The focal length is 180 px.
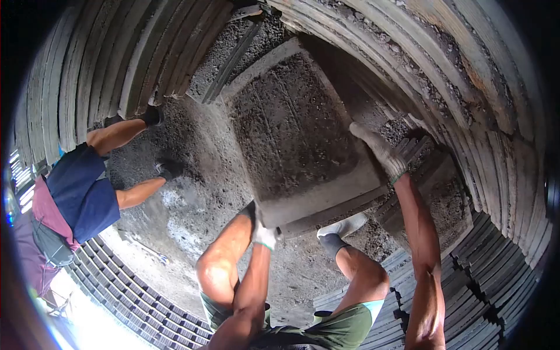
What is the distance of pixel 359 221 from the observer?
669 mm

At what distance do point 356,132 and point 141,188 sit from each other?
3.105 feet

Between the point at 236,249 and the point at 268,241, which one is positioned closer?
the point at 236,249

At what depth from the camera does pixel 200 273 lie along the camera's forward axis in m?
0.320

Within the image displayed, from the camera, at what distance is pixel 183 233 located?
1217mm

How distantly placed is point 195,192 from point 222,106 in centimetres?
64.5

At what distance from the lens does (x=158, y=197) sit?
1.105 meters

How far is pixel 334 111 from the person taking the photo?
14.20 inches

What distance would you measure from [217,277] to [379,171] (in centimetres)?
41.6

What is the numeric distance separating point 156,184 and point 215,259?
27.20 inches

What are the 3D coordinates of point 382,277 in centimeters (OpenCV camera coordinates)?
(22.6, 22.6, 31.6)

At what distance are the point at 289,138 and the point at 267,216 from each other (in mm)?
204

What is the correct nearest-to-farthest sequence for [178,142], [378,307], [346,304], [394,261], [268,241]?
[378,307], [346,304], [268,241], [394,261], [178,142]

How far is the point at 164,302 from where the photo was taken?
6.939 ft

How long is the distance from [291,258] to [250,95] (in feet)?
2.847

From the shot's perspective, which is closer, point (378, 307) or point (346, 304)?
point (378, 307)

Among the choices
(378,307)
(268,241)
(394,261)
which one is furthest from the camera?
(394,261)

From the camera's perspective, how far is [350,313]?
305 millimetres

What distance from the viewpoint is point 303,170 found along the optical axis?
39.8 centimetres

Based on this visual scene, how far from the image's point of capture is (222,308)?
1.021ft

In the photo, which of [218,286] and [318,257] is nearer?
[218,286]

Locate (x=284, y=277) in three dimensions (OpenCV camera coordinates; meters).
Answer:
(0.003, 0.652, 1.052)

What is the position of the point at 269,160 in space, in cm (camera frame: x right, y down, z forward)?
(-3.5, -4.2, 43.9)
